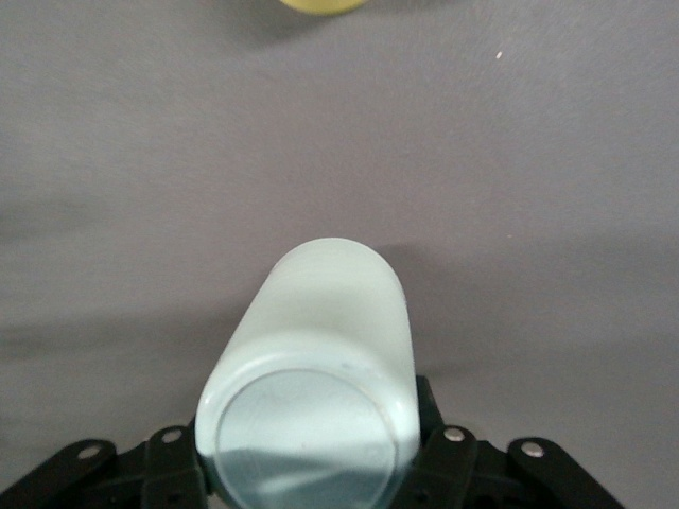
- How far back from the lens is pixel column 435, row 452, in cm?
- 10.5 centimeters or so.
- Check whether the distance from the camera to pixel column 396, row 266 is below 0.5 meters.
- Yep
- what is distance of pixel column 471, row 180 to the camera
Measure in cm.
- Somewhere near 21.4 centimeters.
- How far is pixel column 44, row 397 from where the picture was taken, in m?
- Around 0.245 meters.
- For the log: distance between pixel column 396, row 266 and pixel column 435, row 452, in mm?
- About 127 millimeters.
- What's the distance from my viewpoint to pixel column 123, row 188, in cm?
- Depth: 22.1 centimeters.
